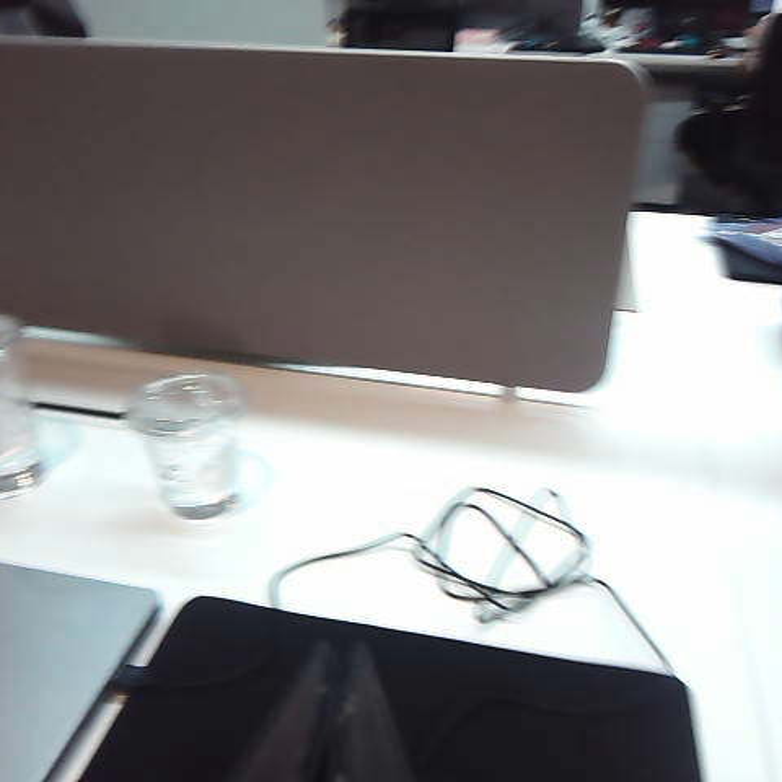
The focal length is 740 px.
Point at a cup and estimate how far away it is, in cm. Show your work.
Location: (184, 416)
Opposite edges: (185, 375), (185, 517)
Apparent size = 517 - 375 = 142 px
Actual size ≈ 11.9 cm
Depth = focal length · actual size / apparent size = 740 · 11.9 / 142 = 62.0 cm
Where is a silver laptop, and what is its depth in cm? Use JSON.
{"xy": [4, 652], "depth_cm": 49.0}
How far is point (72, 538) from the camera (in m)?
0.613
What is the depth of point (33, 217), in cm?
81.2
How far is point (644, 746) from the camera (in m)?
0.459
